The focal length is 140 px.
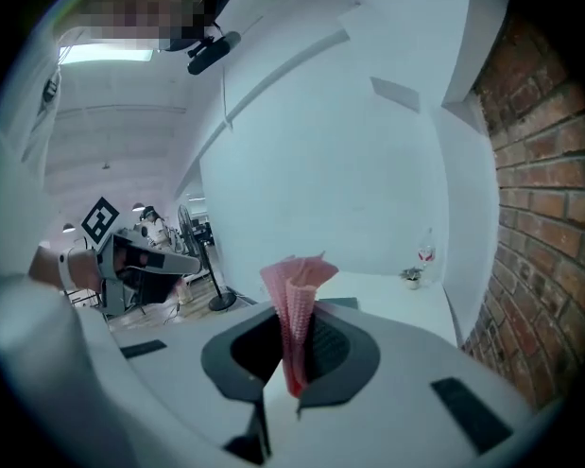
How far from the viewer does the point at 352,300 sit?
46.4 cm

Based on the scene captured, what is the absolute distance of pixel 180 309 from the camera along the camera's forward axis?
1.699 meters

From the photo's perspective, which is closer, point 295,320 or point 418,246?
point 295,320

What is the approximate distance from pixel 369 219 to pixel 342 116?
0.564m

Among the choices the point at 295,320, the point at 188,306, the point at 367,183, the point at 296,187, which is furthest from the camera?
the point at 188,306

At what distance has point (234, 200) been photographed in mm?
1414

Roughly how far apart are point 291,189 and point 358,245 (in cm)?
54.7

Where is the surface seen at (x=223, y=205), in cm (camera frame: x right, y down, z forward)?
(-82.8, -33.7, 160.6)

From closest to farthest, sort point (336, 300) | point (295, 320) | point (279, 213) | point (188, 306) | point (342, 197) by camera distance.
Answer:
point (295, 320)
point (336, 300)
point (342, 197)
point (279, 213)
point (188, 306)

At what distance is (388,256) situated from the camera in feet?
2.094

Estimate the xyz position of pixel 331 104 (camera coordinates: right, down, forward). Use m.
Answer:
(0.214, -0.714, 0.613)

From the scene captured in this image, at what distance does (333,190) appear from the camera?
2.484ft

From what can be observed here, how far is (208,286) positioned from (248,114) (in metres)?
2.692

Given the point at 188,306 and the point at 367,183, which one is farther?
the point at 188,306

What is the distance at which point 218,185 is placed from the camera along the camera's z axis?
1.585 meters

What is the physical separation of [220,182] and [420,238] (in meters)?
1.856

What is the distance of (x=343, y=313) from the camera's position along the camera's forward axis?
0.254 ft

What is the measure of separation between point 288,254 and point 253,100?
4.378 ft

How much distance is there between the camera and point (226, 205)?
1.563 metres

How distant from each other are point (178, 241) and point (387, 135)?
104.01 inches

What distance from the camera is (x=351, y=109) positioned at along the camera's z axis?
564 millimetres

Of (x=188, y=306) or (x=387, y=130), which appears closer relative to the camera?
(x=387, y=130)

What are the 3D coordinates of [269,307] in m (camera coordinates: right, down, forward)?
(-0.015, 0.048, 0.087)
